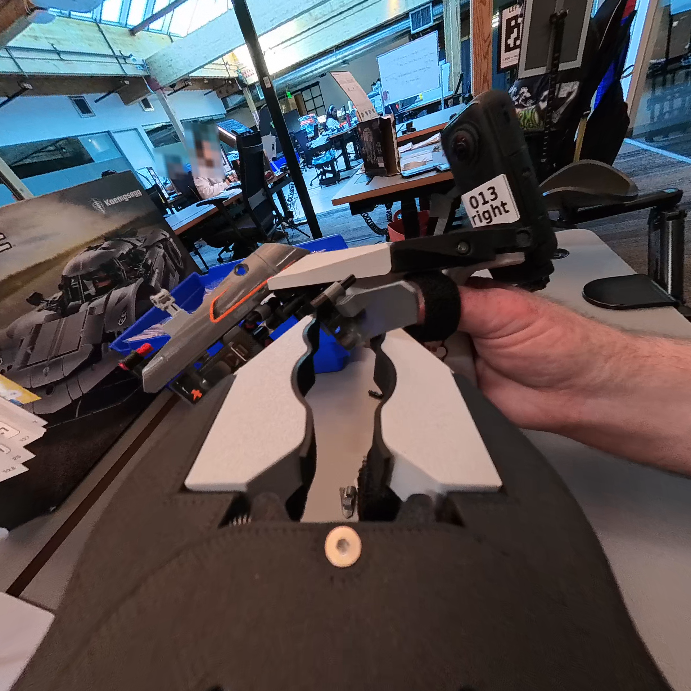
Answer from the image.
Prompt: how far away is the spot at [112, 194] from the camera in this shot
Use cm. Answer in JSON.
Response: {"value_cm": 40.9}

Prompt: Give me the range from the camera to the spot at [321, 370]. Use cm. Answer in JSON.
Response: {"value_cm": 35.9}

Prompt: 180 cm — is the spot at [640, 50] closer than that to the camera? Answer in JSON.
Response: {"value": false}

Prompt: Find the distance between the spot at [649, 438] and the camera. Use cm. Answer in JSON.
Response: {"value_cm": 15.5}

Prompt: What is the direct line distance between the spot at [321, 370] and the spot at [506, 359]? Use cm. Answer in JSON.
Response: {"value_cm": 23.0}

